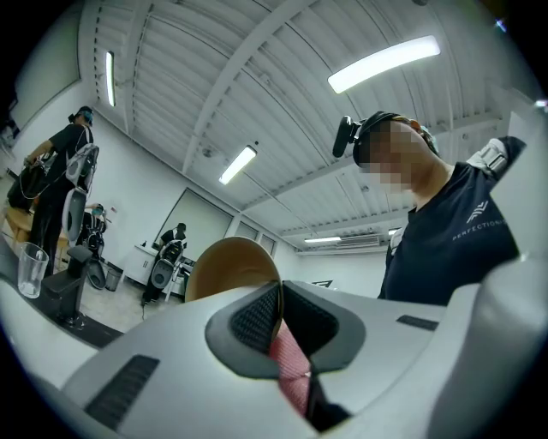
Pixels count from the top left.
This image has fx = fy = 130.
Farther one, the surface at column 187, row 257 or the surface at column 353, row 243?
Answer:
surface at column 353, row 243
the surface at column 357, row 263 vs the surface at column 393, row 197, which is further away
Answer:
surface at column 357, row 263
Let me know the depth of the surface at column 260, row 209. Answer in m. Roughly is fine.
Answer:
3.8
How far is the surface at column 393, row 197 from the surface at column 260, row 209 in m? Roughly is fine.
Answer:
3.3
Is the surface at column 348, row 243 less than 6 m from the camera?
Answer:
Yes
